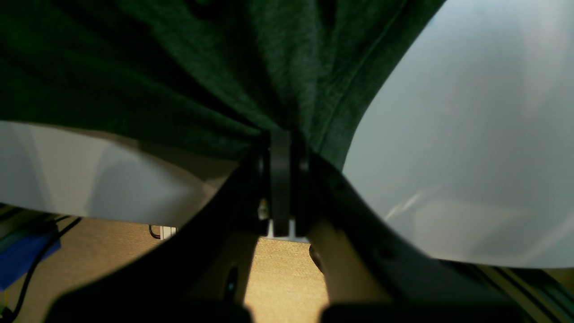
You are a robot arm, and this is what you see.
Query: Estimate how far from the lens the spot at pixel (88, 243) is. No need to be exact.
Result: 0.99 m
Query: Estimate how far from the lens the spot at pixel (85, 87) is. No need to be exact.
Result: 0.15 m
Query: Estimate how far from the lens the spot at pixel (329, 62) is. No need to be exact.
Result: 0.15 m
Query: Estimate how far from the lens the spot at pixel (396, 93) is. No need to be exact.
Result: 0.17 m
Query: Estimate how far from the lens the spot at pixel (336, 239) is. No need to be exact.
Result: 0.07 m
